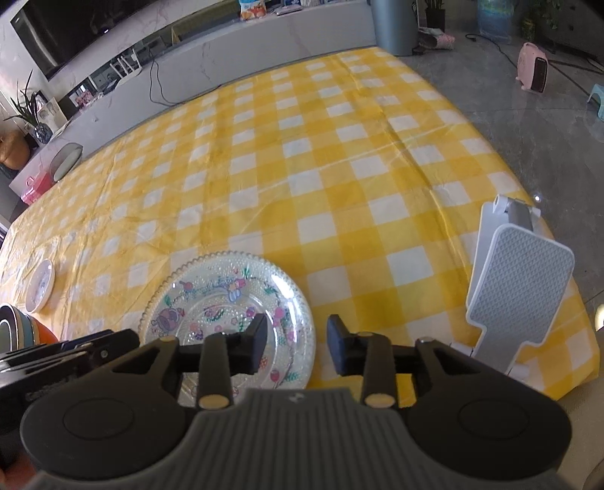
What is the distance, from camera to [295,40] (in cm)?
124.9

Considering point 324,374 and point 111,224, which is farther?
point 111,224

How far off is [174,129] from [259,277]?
1.157 feet

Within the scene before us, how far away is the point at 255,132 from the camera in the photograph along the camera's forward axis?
33.9 centimetres

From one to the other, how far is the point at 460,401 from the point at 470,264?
170mm

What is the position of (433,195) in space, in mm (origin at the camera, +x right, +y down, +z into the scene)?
(120, -52, 228)

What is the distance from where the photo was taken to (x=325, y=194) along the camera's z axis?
0.258 metres

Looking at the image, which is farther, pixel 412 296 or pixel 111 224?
pixel 111 224

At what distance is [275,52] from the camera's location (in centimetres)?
130.6

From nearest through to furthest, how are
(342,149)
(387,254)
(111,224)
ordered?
(387,254), (342,149), (111,224)

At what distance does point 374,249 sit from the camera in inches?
8.56

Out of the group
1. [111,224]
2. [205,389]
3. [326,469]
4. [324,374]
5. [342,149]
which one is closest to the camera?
[326,469]

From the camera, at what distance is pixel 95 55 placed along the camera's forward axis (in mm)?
1164

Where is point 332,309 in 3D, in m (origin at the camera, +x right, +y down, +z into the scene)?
(0.025, 0.041, 0.202)

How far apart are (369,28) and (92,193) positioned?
1.619 meters

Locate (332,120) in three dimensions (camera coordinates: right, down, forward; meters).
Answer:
(0.042, -0.162, 0.315)

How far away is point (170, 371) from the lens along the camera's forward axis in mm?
72

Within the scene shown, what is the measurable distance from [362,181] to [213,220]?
0.151 m

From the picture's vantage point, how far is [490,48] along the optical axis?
3.666 ft

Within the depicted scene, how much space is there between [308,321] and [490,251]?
0.125 m

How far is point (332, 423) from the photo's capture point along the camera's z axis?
49 mm

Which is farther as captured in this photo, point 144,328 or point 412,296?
point 144,328

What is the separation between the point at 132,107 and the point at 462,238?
75.05 inches
